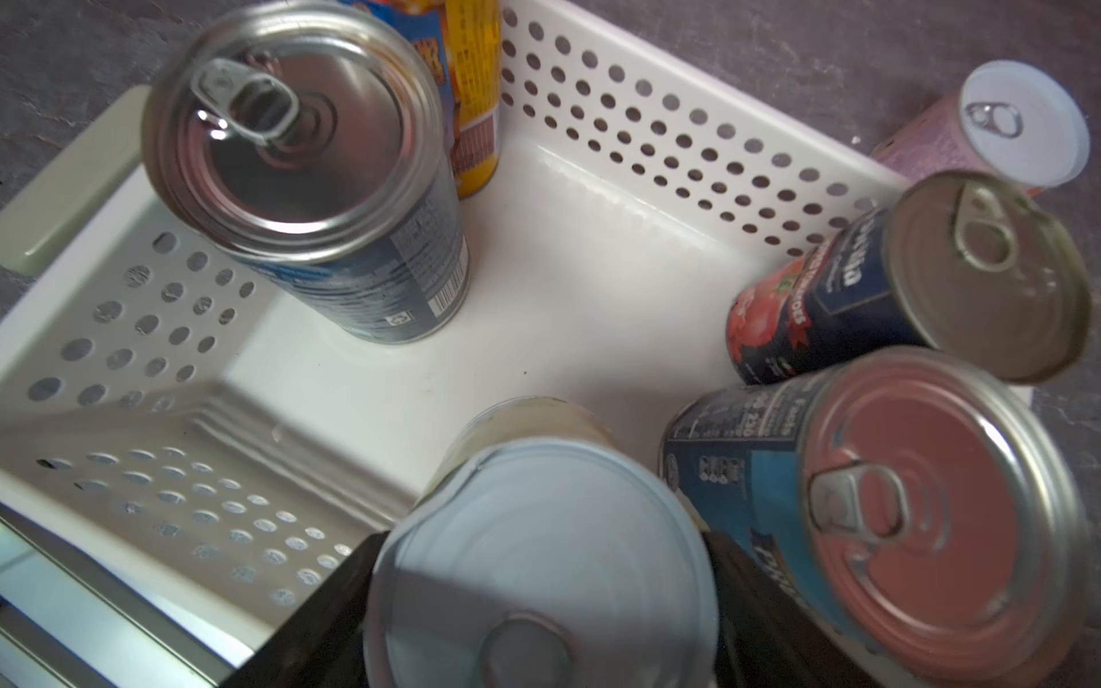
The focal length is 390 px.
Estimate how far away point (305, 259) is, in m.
0.113
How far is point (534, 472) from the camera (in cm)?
7.9
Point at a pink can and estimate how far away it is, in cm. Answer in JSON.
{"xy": [972, 137], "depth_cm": 21.2}
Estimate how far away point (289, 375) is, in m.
0.207
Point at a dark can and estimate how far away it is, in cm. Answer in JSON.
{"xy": [957, 273], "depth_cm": 13.3}
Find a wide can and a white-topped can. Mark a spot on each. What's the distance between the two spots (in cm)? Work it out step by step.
Wide can: at (292, 122), depth ≈ 12.3 cm
White-topped can: at (545, 579), depth ≈ 7.8 cm
Gap in the image plane ≈ 13.5 cm
Depth gap = 12.3 - 7.8 = 4.5 cm
Total distance = √(gap in the image plane² + depth gap²) = √(13.5² + 4.5²) = 14.2 cm
